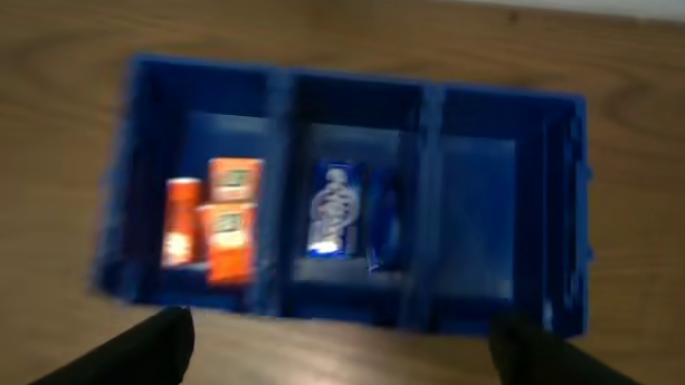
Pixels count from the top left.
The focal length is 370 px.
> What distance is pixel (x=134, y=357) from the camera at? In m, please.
It's 0.072 meters away.
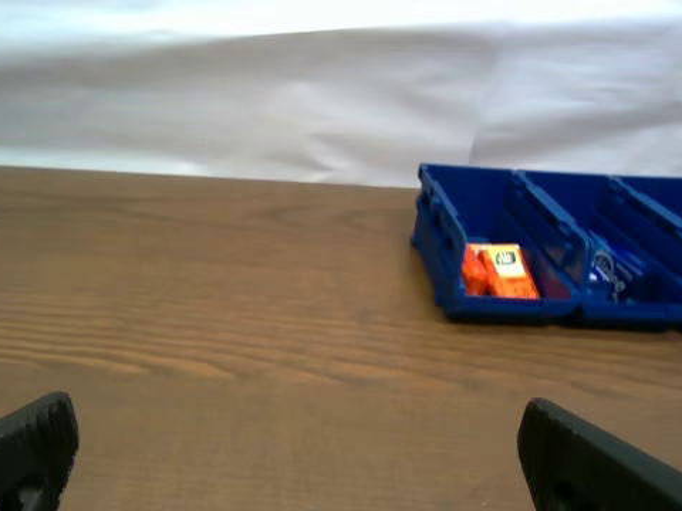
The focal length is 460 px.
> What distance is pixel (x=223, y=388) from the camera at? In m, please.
It's 0.308 meters away.
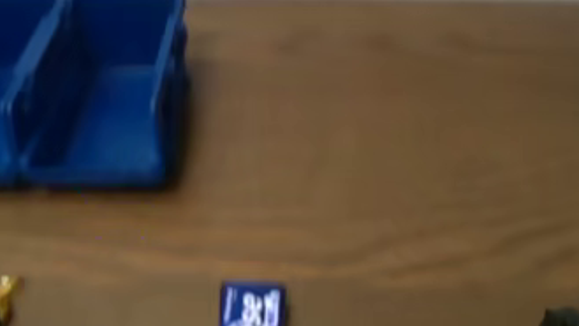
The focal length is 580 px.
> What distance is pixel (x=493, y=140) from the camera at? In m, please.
It's 0.461 meters away.
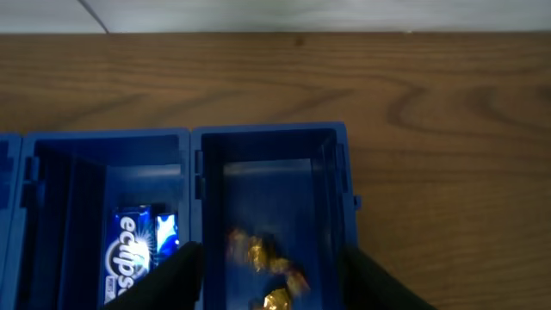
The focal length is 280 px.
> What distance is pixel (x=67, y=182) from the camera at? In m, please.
It's 0.196 meters away.
